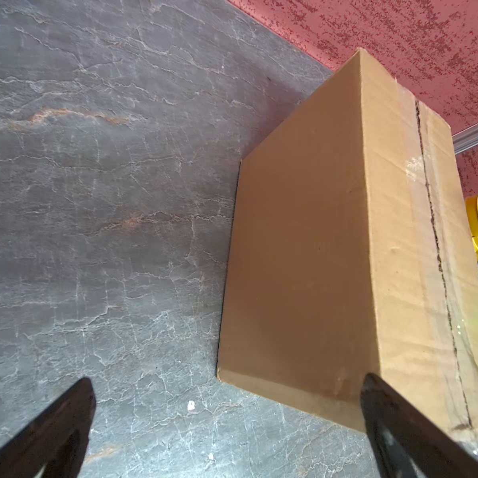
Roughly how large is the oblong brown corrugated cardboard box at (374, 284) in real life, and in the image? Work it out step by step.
True size ≈ 22.6 cm
Opposite edges: (362, 431), (393, 78)
Size in pixels = √((393 - 362)² + (431 - 78)²) = 354 px
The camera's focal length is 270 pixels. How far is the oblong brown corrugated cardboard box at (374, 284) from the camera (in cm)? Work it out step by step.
Distance from the camera = focal length × true size / size in pixels = 270 × 22.6 / 354 = 17.2 cm
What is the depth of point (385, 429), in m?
0.081
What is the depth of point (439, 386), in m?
0.141
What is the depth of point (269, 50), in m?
0.418
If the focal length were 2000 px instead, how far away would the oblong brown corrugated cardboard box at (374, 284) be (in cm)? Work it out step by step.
Distance from the camera = focal length × true size / size in pixels = 2000 × 22.6 / 354 = 127.7 cm
